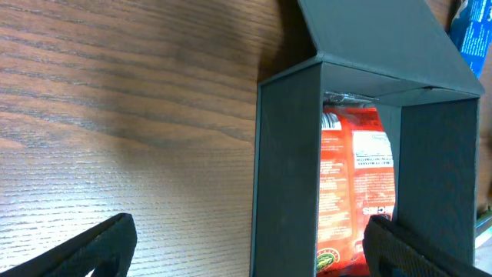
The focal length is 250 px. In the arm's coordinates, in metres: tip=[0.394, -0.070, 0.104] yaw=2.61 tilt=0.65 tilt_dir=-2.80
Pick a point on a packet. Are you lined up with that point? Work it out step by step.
Packet: pixel (356, 168)
Going straight down, the gripper lands at: (183, 183)
Offset right in the image ≈ 0.131 m
Offset up in the image ≈ 0.012 m
Image right, in the arm's axes = (cos(yaw), sin(yaw)) = (cos(2.61), sin(2.61)) = (-0.862, 0.507)
Image up, in the arm's axes = (-sin(yaw), cos(yaw)) = (-0.507, -0.862)
Move = offset right · image right + offset up · image up = 0.131 · (-0.862, 0.507) + 0.012 · (-0.507, -0.862) = (-0.119, 0.056) m
Target = tip + move = (0.394, -0.070) + (-0.119, 0.056) = (0.275, -0.014) m
Distance to move = √((-0.119)² + 0.056²) = 0.132 m
Lined up (within 0.02 m)? 0.132 ≥ 0.02, so no
